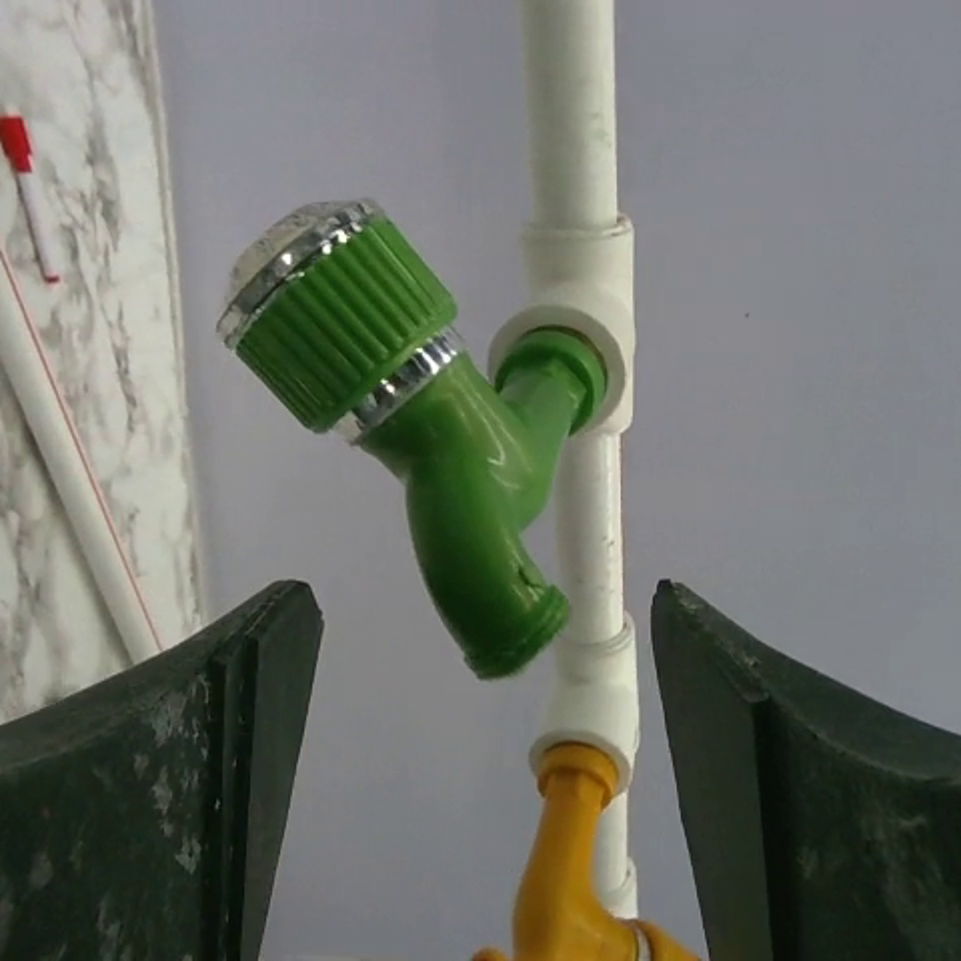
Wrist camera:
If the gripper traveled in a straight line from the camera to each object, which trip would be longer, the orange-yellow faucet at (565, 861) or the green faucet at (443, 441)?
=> the orange-yellow faucet
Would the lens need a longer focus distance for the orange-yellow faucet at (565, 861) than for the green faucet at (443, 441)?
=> yes
